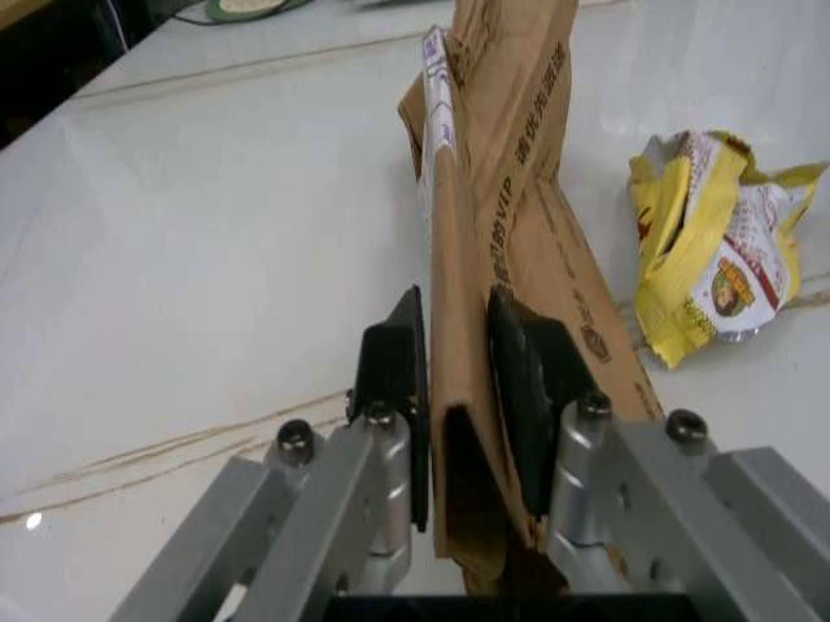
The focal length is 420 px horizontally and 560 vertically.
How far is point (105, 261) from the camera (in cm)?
26.9
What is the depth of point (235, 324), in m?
0.22
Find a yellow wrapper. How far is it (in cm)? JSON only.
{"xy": [707, 261], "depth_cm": 15.2}
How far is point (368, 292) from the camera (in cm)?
21.4
